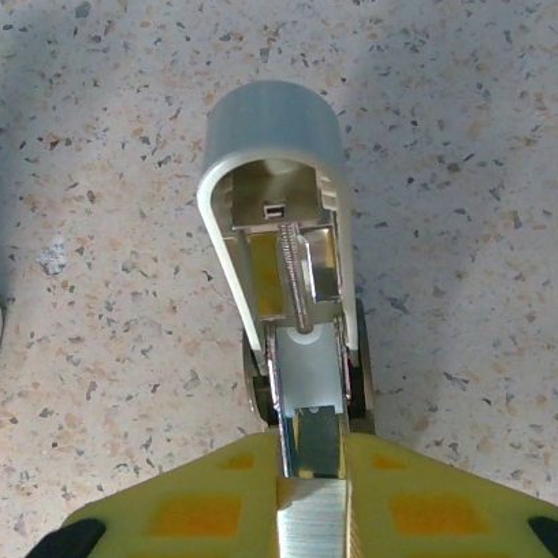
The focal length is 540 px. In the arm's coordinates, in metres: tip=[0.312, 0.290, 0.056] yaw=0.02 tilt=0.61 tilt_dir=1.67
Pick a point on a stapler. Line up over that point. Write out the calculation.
Stapler: pixel (272, 192)
Where the gripper would land: (318, 447)
Offset right in the image ≈ -0.004 m
Offset up in the image ≈ 0.044 m
Image right, in the arm's axes = (cos(yaw), sin(yaw)) = (cos(0.02), sin(0.02)) = (1.000, 0.020)
Image up, in the arm's axes = (-sin(yaw), cos(yaw)) = (-0.020, 1.000)
Move = offset right · image right + offset up · image up = -0.004 · (1.000, 0.020) + 0.044 · (-0.020, 1.000) = (-0.005, 0.044) m
Goal = tip + move = (0.312, 0.290) + (-0.005, 0.044) = (0.307, 0.334) m
Distance to move = √((-0.005)² + 0.044²) = 0.044 m
Lined up before the move (within 0.02 m)? 0.044 ≥ 0.02, so no
